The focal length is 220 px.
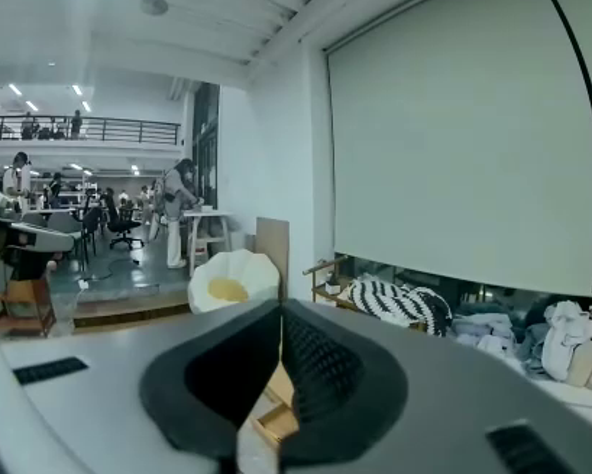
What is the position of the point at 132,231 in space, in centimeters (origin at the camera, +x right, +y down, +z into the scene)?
(-318.4, 0.3, 367.3)

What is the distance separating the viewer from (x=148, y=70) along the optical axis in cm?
162.2

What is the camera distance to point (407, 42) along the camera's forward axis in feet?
3.481

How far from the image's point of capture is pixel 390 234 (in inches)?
59.08

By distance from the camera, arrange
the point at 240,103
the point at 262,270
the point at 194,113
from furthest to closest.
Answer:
1. the point at 194,113
2. the point at 240,103
3. the point at 262,270

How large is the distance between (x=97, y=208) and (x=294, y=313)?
13.368ft

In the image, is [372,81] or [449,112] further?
[372,81]

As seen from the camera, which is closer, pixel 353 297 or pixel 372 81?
pixel 353 297

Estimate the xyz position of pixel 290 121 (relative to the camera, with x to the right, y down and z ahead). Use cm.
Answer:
(-4.7, -108.3, 185.6)

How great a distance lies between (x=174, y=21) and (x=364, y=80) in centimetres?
189.2

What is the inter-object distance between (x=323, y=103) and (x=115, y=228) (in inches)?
162.73

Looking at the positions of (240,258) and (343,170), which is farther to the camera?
(240,258)

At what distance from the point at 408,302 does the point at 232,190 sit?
2.750 m

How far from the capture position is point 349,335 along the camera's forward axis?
0.083 metres

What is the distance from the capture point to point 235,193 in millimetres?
3012

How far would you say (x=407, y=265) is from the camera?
142.9 cm

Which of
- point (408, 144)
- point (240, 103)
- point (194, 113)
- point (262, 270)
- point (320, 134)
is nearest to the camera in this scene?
point (408, 144)

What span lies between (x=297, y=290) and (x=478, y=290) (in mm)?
1465

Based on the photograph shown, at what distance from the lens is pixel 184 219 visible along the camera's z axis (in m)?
2.737

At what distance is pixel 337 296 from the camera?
1277mm

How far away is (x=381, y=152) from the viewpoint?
1441 millimetres

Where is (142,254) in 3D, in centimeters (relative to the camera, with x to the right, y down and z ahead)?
(-252.6, 37.7, 320.3)

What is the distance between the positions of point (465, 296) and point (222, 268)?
7.157 feet
